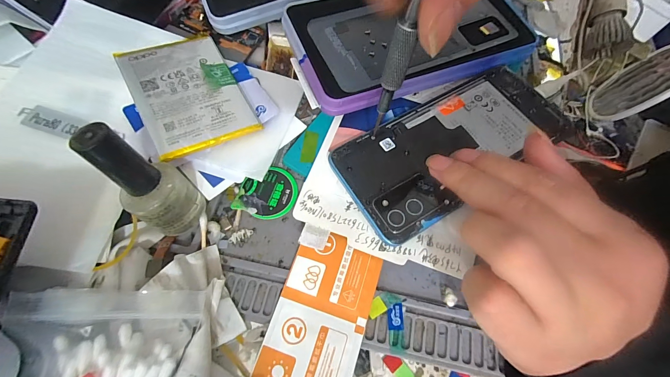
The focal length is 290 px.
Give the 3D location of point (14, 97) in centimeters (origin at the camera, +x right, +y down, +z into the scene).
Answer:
(-18.6, -5.3, 17.1)

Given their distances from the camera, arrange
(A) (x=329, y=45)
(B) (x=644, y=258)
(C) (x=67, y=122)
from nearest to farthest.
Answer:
(B) (x=644, y=258) < (C) (x=67, y=122) < (A) (x=329, y=45)

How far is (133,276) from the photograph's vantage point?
0.523ft

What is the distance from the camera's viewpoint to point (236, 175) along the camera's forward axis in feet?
0.61

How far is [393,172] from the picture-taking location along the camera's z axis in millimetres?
189

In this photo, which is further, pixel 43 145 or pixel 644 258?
pixel 43 145

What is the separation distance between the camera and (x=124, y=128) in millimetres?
184

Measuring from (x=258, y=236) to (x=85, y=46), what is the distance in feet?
0.56

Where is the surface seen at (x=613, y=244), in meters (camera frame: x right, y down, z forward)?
(0.115, 0.023, 0.122)

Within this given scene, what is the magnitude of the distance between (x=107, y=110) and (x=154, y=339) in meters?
0.14

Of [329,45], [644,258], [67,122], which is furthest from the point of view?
[329,45]

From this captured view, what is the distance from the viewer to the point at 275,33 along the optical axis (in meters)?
0.23

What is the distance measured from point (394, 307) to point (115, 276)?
0.15 meters

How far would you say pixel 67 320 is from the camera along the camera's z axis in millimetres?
129

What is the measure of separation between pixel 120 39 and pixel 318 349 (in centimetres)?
24.1

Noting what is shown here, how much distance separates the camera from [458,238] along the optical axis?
181 millimetres

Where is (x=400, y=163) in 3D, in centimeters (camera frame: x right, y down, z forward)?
(4.2, -1.6, 19.1)

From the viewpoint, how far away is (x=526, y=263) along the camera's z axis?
0.12 m

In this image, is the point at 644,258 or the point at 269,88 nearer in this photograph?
the point at 644,258

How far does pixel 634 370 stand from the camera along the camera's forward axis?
0.442ft

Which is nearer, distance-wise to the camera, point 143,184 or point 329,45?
point 143,184

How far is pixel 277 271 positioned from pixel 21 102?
0.18m

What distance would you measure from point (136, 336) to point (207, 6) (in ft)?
0.73
